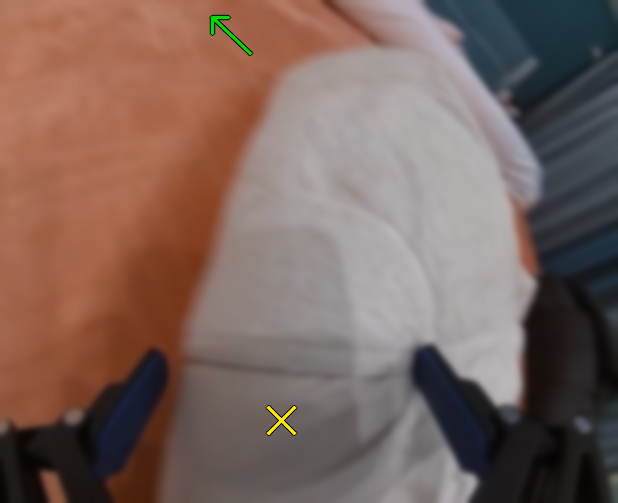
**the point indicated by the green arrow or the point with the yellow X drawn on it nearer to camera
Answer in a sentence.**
Between the point indicated by the green arrow and the point with the yellow X drawn on it, the lens is nearest to the point with the yellow X drawn on it.

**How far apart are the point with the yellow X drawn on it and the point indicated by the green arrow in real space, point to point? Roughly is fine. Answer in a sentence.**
The straight-line distance between the point with the yellow X drawn on it and the point indicated by the green arrow is 42 cm.

